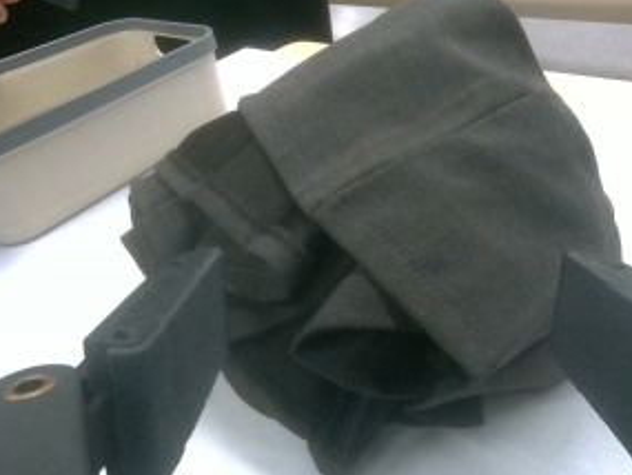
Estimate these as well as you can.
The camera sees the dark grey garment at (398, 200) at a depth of 16.3 cm.
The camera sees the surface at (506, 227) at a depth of 16.5 cm.
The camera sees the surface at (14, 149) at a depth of 36.0 cm.
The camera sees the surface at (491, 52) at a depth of 20.0 cm.
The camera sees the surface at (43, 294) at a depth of 35.0 cm.
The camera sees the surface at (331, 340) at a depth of 16.3 cm.
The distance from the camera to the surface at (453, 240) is 15.8 cm.
